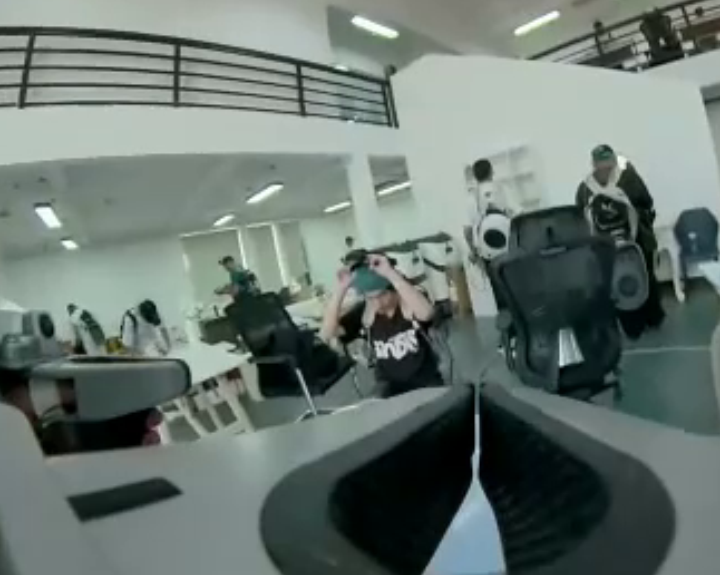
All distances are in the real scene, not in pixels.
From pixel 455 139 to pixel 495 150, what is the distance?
0.608 meters

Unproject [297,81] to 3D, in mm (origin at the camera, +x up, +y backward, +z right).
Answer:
(2596, -4006, -957)

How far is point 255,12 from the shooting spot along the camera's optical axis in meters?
3.712

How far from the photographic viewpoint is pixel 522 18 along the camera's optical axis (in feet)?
17.802

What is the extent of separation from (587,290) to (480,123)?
322.0cm

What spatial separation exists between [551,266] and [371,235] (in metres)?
3.456

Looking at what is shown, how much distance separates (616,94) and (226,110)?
4.228m

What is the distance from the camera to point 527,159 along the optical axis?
3267 mm

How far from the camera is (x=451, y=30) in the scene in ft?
17.665

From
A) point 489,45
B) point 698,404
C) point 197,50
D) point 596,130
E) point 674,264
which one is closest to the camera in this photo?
point 698,404

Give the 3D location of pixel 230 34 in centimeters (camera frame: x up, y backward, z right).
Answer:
(295.2, -356.3, -181.8)

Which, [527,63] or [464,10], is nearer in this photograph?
[527,63]

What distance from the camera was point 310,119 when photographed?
3.980 metres

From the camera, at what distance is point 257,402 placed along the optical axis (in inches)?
128.89

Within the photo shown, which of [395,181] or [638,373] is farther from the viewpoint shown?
[395,181]

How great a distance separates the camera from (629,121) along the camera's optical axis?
2.361 meters

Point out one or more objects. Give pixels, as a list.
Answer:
- blue plate (466, 547)

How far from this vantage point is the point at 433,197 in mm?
4337
